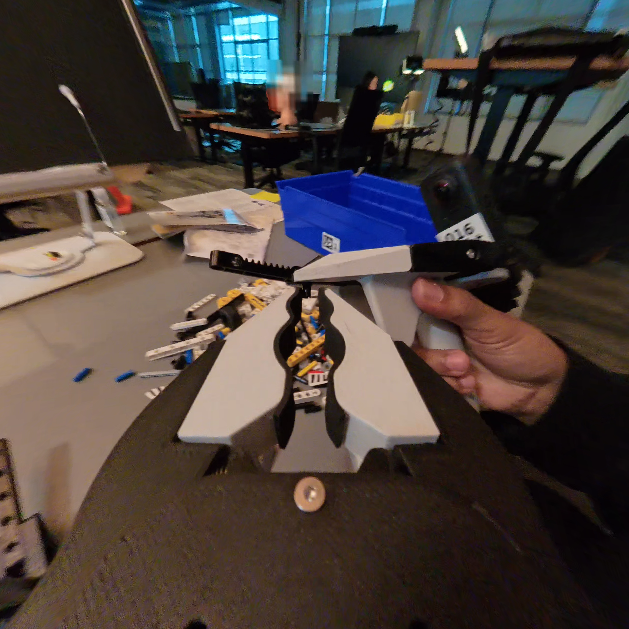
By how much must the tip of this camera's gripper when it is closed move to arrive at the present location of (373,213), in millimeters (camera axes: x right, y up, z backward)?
(133, 214, -442)

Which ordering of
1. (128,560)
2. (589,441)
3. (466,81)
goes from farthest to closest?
(466,81) → (589,441) → (128,560)

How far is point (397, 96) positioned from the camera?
4523mm

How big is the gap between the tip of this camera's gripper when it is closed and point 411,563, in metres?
0.124

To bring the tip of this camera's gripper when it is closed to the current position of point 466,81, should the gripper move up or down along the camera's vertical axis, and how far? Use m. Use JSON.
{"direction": "up", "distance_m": 1.223}

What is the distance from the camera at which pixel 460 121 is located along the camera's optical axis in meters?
4.654

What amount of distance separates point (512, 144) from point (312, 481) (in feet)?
9.055

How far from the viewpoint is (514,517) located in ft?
0.166

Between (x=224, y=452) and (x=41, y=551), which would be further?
(x=41, y=551)

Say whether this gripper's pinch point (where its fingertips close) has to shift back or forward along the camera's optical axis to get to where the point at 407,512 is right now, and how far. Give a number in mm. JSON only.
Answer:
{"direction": "back", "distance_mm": 105}

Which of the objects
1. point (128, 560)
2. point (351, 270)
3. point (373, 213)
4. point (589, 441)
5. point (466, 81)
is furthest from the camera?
point (466, 81)

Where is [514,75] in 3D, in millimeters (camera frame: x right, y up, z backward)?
(846, 1011, -1118)

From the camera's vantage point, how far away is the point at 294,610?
0.038m

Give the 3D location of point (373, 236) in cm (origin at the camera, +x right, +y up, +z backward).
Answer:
(8.5, 11.1, -37.7)

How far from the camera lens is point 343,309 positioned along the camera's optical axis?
0.368 feet

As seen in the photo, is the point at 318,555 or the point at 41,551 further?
the point at 41,551

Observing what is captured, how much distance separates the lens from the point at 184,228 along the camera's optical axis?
1.553 ft

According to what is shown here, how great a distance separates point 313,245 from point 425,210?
0.226 metres

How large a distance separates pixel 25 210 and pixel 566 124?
7658 mm

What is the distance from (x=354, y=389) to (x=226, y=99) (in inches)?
243.30

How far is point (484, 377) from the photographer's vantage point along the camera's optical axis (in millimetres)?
190

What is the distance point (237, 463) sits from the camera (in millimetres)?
58

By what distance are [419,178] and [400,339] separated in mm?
4187

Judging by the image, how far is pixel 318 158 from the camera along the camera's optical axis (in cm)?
221.1

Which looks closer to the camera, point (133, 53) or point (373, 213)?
point (133, 53)

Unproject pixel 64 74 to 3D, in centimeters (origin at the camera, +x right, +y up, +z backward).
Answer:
(-29.9, 28.7, -31.6)

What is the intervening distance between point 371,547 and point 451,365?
0.145 m
